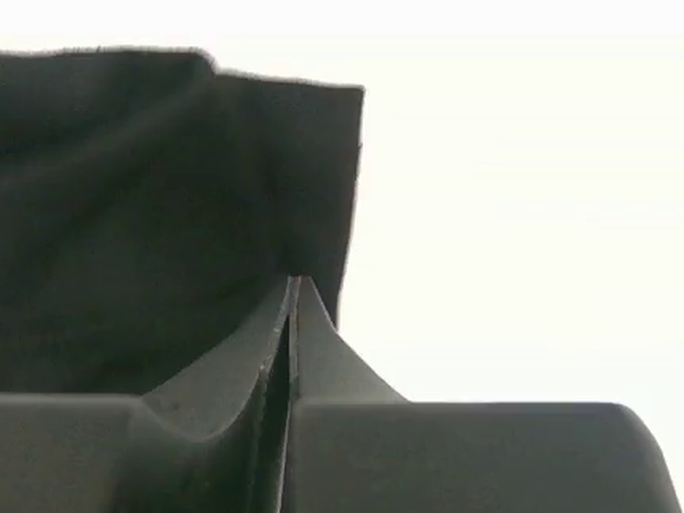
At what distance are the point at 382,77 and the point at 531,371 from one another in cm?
10.5

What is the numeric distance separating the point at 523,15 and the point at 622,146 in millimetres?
49

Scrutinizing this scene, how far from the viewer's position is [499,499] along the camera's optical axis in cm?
3.1

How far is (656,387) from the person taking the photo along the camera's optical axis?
0.700 ft

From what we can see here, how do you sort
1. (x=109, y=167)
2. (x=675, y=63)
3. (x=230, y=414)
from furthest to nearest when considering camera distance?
1. (x=675, y=63)
2. (x=109, y=167)
3. (x=230, y=414)

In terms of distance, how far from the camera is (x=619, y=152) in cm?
18.3

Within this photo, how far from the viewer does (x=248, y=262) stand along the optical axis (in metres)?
0.165

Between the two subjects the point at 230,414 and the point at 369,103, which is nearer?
the point at 230,414

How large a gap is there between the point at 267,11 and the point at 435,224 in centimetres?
7.5

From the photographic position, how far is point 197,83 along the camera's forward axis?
0.499 feet

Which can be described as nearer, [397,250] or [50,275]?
[50,275]

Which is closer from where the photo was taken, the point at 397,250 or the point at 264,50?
the point at 264,50

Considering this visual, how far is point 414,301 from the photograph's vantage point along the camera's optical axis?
0.189 meters

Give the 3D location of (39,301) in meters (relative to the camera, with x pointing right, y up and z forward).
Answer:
(-0.078, -0.011, 0.159)

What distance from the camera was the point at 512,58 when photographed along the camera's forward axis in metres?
0.169

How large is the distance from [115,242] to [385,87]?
0.082 meters

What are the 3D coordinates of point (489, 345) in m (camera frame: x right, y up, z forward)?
(0.046, -0.028, 0.198)

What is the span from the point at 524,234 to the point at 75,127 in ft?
0.419

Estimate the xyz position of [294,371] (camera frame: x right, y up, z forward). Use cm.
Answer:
(-0.7, -1.6, 9.1)

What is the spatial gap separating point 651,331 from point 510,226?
0.063 m

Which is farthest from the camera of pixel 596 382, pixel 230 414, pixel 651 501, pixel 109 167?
pixel 596 382

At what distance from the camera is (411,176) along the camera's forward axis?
0.578ft

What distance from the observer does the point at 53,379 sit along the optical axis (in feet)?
0.541
